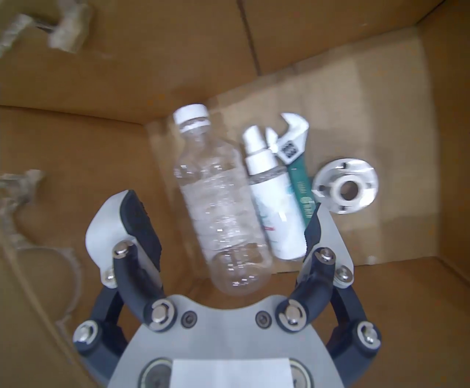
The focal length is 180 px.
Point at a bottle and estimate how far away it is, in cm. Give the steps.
Position in the image: (209, 170)
Edges: (186, 105), (252, 291)
Apparent size = sqrt((252 - 186)**2 + (291 - 105)**2) = 197 px
Real size ~ 18.4 cm
Distance from the camera = focal length * real size / apparent size = 180 * 18.4 / 197 = 16.8 cm
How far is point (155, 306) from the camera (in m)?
0.060
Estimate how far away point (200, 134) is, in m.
0.163
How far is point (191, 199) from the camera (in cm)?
16.6
